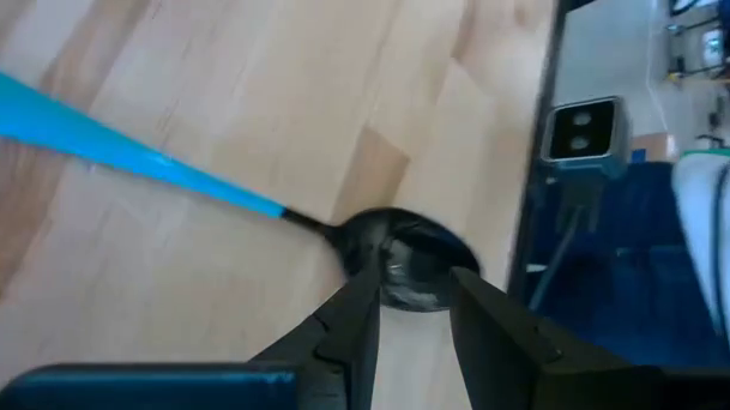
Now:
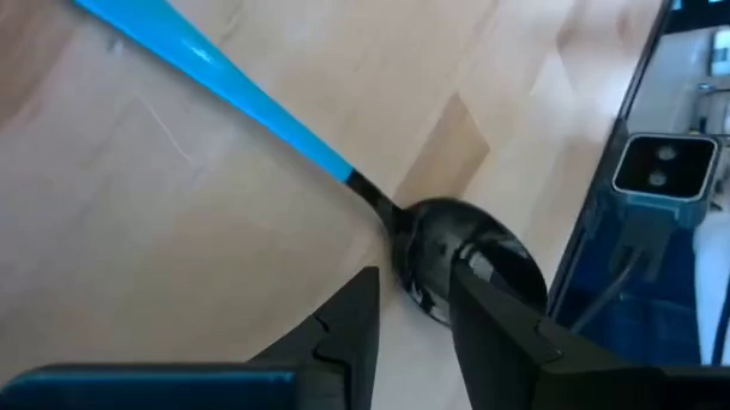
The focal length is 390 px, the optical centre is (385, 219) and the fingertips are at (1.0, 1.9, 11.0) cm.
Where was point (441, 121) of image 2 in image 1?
[358, 149]
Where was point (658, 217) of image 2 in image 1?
[589, 175]
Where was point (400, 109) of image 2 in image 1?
[318, 151]
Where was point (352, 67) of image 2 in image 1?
[269, 131]
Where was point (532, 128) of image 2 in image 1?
[449, 130]
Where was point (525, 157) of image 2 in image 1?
[449, 156]
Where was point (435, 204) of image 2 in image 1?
[362, 216]
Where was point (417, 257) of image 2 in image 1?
[357, 260]
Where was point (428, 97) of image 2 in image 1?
[340, 135]
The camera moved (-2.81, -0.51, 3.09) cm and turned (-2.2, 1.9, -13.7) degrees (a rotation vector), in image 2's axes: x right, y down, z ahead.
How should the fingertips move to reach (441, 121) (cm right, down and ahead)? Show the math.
In image 1: (358, 149)
Lens distortion: small
Without the rotation = (358, 149) rotated by (2.2, -1.9, 13.7) degrees = (364, 127)
Shift in x = 364 - 441 = -77 px
Pixels from centre = 364 - 385 = -21 px
Depth = (focal length * move right - pixels from centre * move ahead) / shift = (390 * (-2.81) - (-21) * 3.09) / (-77) = (-1095.9 - (-64.89)) / (-77) = -1031.01 / (-77) = 13.4 cm
Right of the camera = (x - centre x) * depth / focal length = (441 - 385) * 13.4 / 390 = 1.9 cm
Down from the camera = (y - centre y) * depth / focal length = (121 - 219) * 13.4 / 390 = -3.4 cm
From the fingertips = (right, down, depth) - fingertips = (1.9, -3.4, 13.4) - (1.0, 1.9, 11.0) = (0.9, -5.3, 2.4) cm
Would the fingertips close on that exact spot? no
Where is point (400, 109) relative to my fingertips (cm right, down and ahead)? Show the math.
In image 1: (318, 151)
Lens distortion: small
Without the rotation = (318, 151) rotated by (2.2, -1.9, 13.7) degrees = (324, 119)
Shift in x = 324 - 400 = -76 px
Pixels from centre = 324 - 385 = -61 px
Depth = (focal length * move right - pixels from centre * move ahead) / shift = (390 * (-2.81) - (-61) * 3.09) / (-76) = (-1095.9 - (-188.49)) / (-76) = -907.41 / (-76) = 11.9 cm
Right of the camera = (x - centre x) * depth / focal length = (400 - 385) * 11.9 / 390 = 0.5 cm
Down from the camera = (y - centre y) * depth / focal length = (109 - 219) * 11.9 / 390 = -3.4 cm
From the fingertips = (right, down, depth) - fingertips = (0.5, -3.4, 11.9) - (1.0, 1.9, 11.0) = (-0.5, -5.3, 0.9) cm
Would the fingertips close on that exact spot? no
